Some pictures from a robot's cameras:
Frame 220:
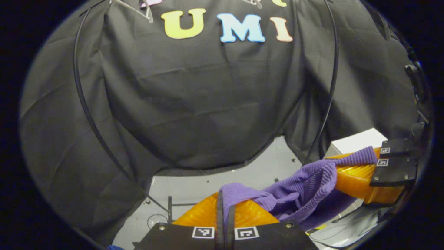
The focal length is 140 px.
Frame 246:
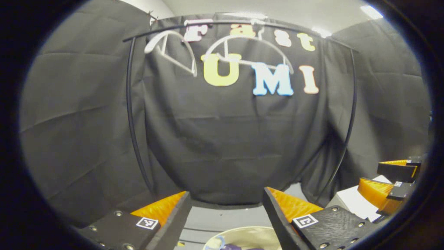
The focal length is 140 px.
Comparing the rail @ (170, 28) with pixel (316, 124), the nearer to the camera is the rail @ (170, 28).
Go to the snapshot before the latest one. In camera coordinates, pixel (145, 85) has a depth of 75 cm.
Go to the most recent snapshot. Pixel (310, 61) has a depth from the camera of 102 cm.
